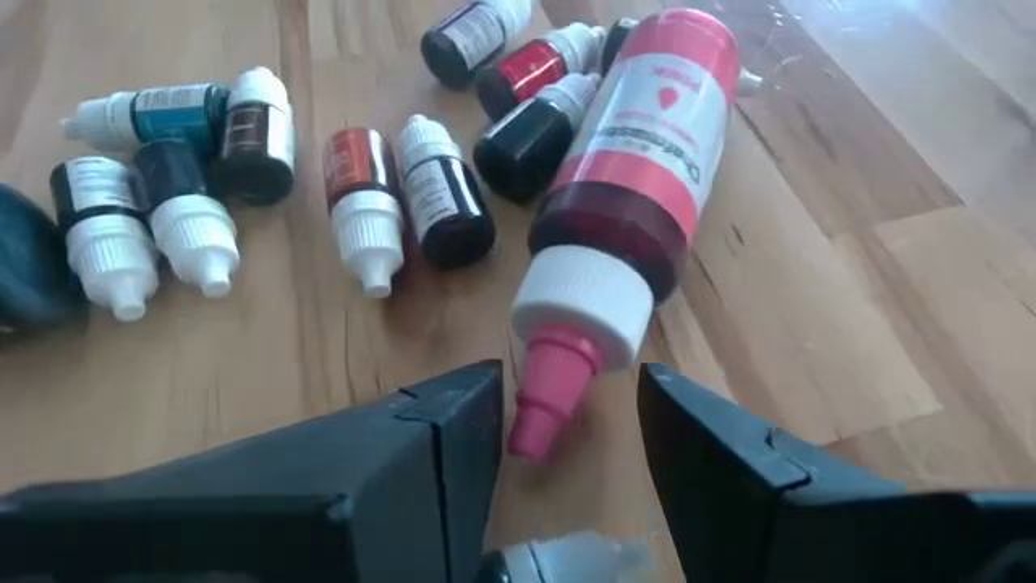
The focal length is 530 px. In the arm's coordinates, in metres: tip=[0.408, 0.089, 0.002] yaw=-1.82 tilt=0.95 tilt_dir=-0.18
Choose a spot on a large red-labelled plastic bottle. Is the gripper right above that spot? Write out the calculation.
Large red-labelled plastic bottle: pixel (638, 154)
Spot straight below the gripper: (578, 383)
Error right in the picture ≈ 0.016 m
Error up in the picture ≈ 0.043 m
Picture right, in the arm's axes = (cos(yaw), sin(yaw)) = (cos(-1.82), sin(-1.82)) = (-0.247, -0.969)
Picture up, in the arm's axes = (-sin(yaw), cos(yaw)) = (0.969, -0.247)
Move = error right × picture right + error up × picture up = 0.016 × (-0.247, -0.969) + 0.043 × (0.969, -0.247) = (0.038, -0.026) m
New position = tip + move = (0.408, 0.089) + (0.038, -0.026) = (0.446, 0.063) m
Length of the move = √(0.038² + (-0.026)²) = 0.046 m
Lined up (within 0.02 m)? 0.046 ≥ 0.02, so no
